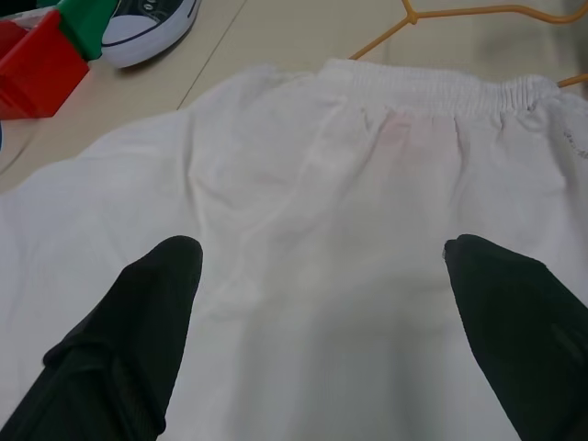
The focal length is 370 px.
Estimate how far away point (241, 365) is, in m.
0.19
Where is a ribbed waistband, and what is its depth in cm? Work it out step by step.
Location: (427, 91)
Edge pixels: (329, 81), (540, 99)
Size in the image = √((540 − 329)² + (99 − 81)²) = 212 px
Real size ≈ 15.4 cm
Distance from the camera = focal length × real size / size in the image = 370 × 15.4 / 212 = 26.9 cm
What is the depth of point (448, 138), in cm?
24.1
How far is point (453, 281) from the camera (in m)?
0.10
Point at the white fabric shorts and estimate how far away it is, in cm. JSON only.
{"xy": [322, 187], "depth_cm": 24.4}
